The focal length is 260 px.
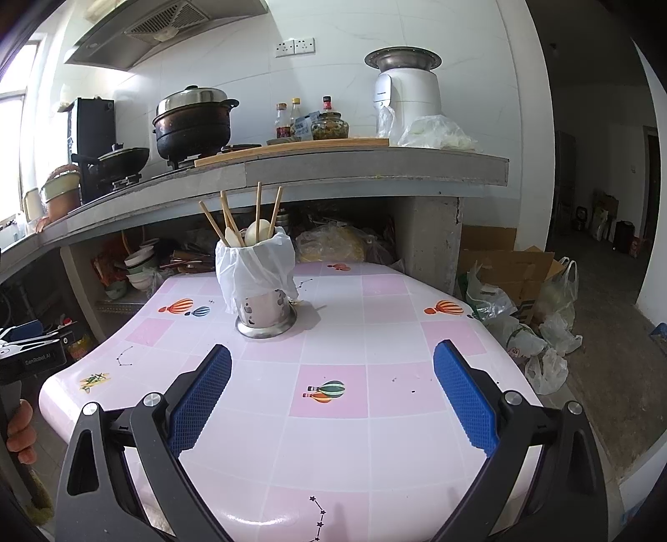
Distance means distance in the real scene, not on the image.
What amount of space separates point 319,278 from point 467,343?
1.205ft

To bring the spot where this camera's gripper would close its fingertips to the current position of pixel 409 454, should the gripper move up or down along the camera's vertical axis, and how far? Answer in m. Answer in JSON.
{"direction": "down", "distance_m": 0.155}

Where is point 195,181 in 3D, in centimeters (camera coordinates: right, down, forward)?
(-31.1, -21.6, 50.2)

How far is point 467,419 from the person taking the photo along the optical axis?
0.234 feet

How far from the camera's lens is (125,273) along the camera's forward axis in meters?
0.87

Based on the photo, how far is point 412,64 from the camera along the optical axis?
1.975ft

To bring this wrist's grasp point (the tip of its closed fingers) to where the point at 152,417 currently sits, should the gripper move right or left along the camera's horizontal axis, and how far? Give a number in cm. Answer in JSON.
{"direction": "left", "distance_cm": 5.7}

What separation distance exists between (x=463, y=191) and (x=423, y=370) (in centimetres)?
43.5

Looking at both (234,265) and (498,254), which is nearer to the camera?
(234,265)

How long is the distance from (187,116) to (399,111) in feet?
2.15

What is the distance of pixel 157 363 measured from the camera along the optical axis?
354 millimetres

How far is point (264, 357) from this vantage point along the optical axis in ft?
1.25

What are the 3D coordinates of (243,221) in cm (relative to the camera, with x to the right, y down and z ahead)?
(-35.1, -22.0, 97.9)

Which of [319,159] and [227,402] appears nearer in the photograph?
[227,402]

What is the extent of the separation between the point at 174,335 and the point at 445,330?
0.51m

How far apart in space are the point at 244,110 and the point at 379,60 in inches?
23.42

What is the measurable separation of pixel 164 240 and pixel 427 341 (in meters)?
1.32

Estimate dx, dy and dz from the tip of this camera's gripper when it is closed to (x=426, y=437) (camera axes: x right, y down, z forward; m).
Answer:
(0.107, 0.146, 0.103)

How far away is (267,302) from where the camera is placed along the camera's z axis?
0.41 metres

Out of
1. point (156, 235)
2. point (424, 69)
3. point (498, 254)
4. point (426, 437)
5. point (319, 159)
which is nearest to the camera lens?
point (426, 437)

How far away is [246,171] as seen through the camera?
495 mm

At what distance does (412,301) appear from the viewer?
1.631 feet

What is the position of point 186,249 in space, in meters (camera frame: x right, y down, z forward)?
(-0.547, -0.097, 0.859)

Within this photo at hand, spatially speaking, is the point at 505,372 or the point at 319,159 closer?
the point at 505,372

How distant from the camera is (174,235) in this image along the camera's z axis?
1165 mm

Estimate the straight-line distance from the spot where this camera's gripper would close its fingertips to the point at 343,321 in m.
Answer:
0.33

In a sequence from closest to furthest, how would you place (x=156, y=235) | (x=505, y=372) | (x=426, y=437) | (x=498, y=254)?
(x=426, y=437) → (x=505, y=372) → (x=498, y=254) → (x=156, y=235)
